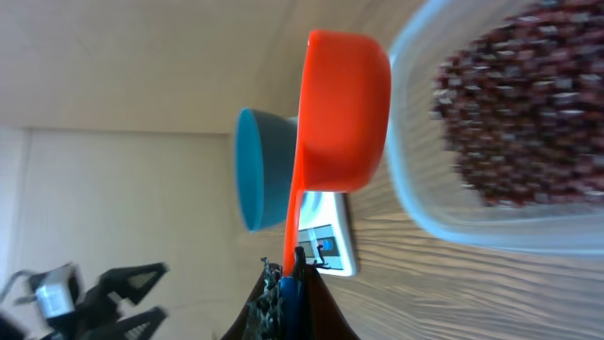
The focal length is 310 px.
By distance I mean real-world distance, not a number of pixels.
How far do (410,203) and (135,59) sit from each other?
2.224 ft

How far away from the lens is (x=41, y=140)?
94.8cm

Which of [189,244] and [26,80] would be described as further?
[189,244]

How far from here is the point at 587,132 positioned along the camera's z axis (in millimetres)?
130

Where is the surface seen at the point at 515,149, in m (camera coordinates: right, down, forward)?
(0.111, -0.010, 0.157)

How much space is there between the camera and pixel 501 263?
196 millimetres

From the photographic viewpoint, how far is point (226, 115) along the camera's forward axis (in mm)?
1003

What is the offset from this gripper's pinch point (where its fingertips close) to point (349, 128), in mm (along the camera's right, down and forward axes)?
(17, -48, 7)

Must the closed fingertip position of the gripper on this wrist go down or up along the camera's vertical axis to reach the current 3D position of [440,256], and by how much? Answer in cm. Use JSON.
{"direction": "down", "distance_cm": 3.5}

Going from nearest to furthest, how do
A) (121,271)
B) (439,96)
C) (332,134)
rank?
(332,134)
(439,96)
(121,271)

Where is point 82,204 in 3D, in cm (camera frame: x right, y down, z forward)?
(-68.9, 11.4, 96.5)

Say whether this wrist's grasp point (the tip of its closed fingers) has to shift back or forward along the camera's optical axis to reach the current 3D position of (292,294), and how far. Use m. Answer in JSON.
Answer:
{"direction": "back", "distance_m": 0.023}

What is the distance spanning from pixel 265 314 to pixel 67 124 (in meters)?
1.145

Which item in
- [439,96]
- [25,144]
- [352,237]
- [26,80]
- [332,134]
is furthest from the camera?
[25,144]

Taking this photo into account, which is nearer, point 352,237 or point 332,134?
point 332,134

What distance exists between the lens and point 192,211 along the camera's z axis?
111.3 cm

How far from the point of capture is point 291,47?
1.739ft

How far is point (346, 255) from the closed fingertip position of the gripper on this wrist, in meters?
0.265

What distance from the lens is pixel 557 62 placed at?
0.138 meters

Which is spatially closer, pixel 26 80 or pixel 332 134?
pixel 332 134

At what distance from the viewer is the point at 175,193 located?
109.3 centimetres

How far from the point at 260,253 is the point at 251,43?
501 millimetres

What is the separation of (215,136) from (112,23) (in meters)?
0.671

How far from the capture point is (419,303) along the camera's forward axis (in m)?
0.266

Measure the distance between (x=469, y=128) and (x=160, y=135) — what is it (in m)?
1.099

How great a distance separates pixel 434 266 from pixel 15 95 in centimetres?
98.3

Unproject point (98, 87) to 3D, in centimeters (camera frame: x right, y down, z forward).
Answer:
(-49.3, -19.9, 74.6)
